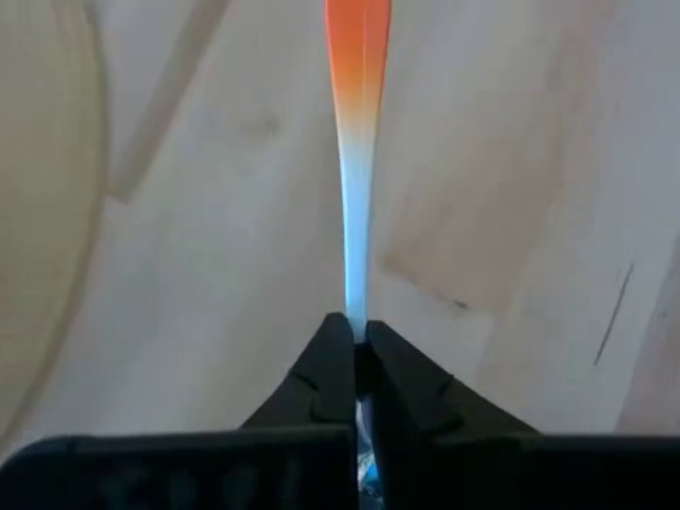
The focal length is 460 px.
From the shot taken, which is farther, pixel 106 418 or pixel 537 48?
pixel 537 48

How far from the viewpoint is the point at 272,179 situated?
0.545ft

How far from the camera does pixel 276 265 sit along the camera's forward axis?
16.1 centimetres

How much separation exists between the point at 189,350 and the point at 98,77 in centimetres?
10.9

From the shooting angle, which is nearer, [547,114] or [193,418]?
[193,418]

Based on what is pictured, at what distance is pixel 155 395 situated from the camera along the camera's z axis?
15.3 centimetres

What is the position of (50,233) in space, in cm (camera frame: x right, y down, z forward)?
(-10.4, -0.8, 16.0)

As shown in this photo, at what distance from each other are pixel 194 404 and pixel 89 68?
13.1cm

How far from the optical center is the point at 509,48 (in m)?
0.176

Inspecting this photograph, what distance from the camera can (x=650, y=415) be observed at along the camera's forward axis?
0.155 m

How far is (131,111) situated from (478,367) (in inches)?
6.16

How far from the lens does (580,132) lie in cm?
17.1

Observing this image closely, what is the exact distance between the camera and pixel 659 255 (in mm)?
164

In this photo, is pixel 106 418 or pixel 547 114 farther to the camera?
pixel 547 114

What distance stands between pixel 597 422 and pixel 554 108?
11.2cm

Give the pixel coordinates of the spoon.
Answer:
[356,157]

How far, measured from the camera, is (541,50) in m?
0.176

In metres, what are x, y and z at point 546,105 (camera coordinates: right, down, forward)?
(0.076, -0.055, 0.173)
